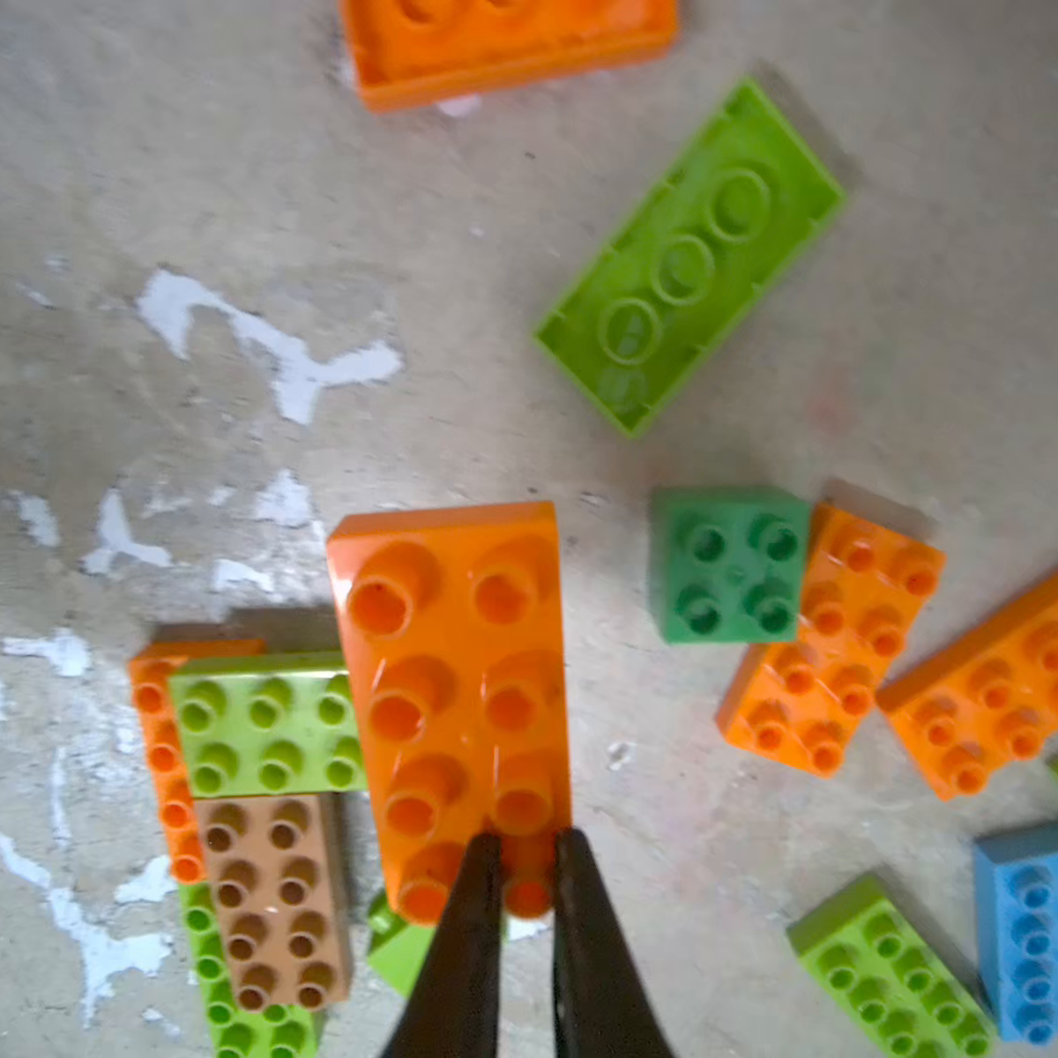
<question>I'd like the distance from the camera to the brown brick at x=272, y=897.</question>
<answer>Somewhere near 15.5 cm.</answer>
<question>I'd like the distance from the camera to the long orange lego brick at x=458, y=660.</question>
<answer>Somewhere near 8.5 cm.</answer>
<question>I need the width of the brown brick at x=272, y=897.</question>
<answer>3.2 cm wide.</answer>
